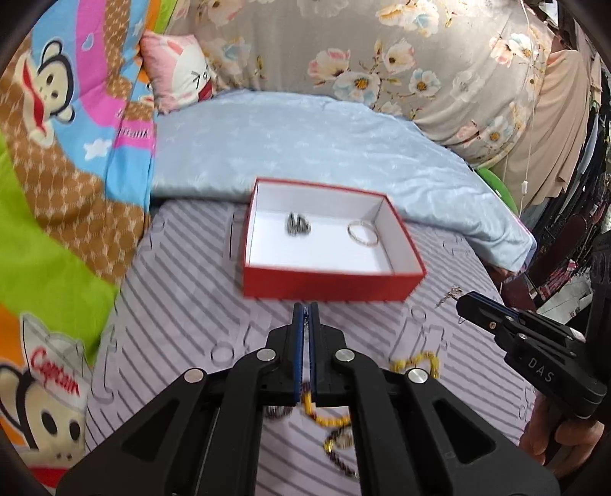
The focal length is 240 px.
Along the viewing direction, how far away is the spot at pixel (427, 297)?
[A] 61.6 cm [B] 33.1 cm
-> [B] 33.1 cm
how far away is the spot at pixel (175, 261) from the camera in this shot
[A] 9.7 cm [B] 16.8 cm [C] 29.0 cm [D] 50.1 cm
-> [C] 29.0 cm
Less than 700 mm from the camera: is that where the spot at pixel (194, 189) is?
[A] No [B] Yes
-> [B] Yes
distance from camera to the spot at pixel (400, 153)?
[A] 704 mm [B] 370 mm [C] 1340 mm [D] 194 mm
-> [A] 704 mm
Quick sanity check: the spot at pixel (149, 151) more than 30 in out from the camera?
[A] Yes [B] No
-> [B] No
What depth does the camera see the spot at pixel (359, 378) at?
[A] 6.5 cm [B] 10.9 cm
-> [A] 6.5 cm
